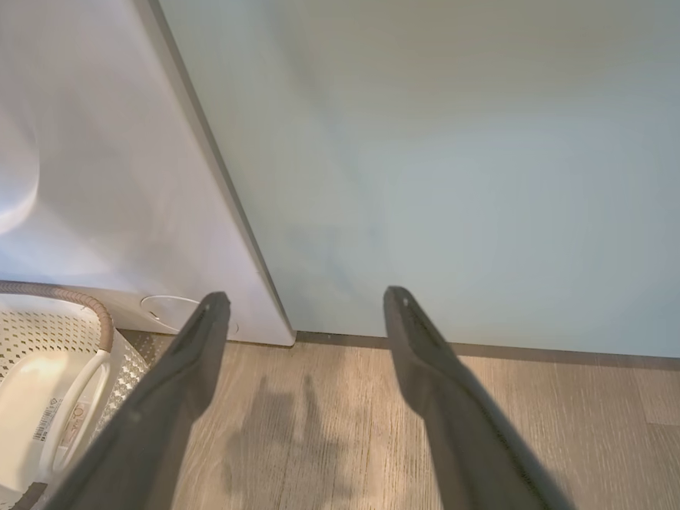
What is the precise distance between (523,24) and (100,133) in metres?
0.208

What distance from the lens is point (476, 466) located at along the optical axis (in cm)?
6.1

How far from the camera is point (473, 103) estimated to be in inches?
6.46

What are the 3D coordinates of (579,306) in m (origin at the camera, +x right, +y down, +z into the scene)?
(0.181, 0.039, 0.295)

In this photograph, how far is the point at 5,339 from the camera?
44.7 cm

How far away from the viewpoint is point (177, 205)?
23.8cm

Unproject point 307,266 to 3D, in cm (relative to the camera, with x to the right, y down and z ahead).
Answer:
(-2.5, 0.9, 28.3)

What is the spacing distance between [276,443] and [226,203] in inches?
11.46

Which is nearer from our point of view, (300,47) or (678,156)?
(300,47)

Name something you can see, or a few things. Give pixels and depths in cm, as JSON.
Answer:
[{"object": "pale green cabinet", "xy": [509, 169], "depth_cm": 19.2}]

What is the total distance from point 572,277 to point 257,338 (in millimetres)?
312

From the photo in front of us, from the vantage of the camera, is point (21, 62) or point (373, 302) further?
point (373, 302)

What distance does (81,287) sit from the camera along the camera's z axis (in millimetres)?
371

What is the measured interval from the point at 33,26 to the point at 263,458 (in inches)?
16.01

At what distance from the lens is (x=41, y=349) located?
18.42 inches

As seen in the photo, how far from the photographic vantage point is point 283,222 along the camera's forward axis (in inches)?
9.56

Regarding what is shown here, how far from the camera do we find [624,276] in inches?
10.08

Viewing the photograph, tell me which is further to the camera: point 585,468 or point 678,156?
point 585,468
